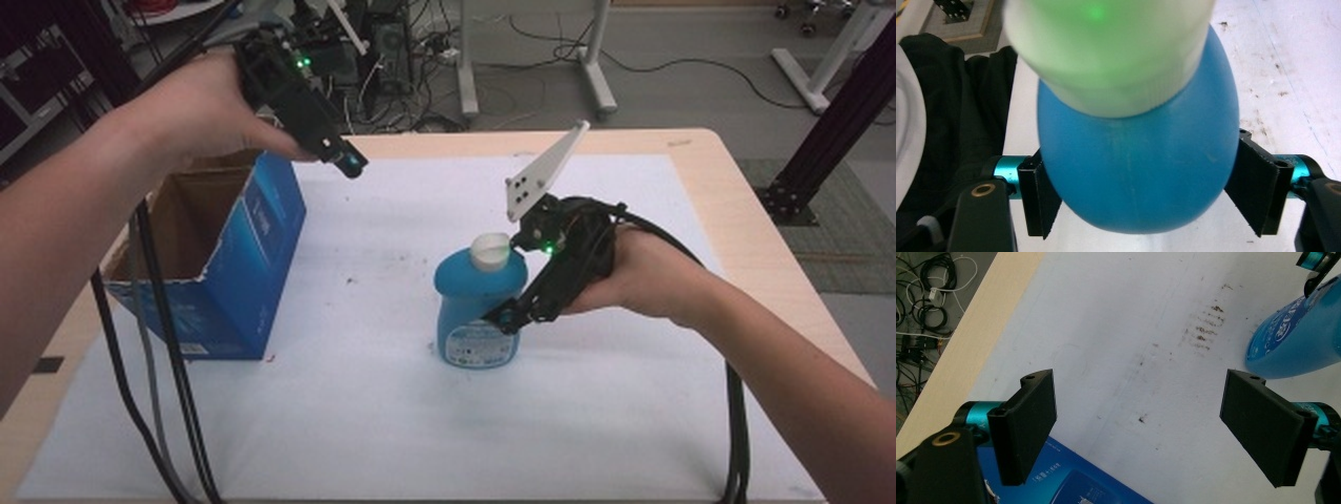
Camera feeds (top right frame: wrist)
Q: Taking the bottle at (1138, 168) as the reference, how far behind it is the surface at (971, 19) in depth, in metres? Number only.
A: 1.319
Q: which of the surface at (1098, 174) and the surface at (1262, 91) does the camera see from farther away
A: surface at (1262, 91)
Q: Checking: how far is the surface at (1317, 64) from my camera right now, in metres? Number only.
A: 0.222
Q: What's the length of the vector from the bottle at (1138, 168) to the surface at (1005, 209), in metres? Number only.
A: 0.037
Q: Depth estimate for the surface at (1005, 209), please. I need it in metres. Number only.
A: 0.060
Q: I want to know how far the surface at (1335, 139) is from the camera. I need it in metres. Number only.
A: 0.193
